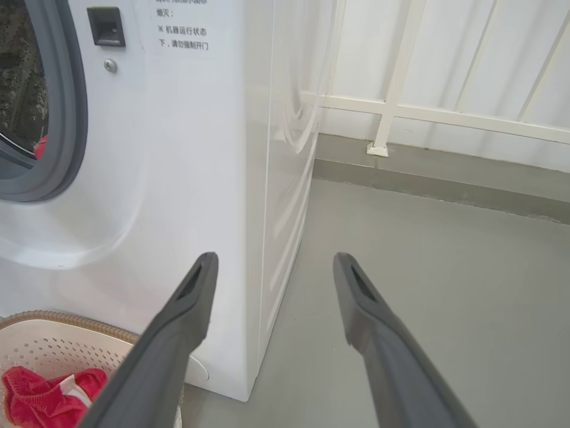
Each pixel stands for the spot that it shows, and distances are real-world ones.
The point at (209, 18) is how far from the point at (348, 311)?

approx. 15.8 centimeters

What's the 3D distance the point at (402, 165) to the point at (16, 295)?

approx. 109.5 centimeters

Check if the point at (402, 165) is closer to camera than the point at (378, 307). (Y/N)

N

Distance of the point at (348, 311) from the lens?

approx. 8.9 centimeters

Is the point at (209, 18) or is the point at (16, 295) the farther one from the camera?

the point at (16, 295)

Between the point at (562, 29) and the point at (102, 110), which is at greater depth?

the point at (562, 29)

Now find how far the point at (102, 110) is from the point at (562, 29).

approx. 121.9 centimeters

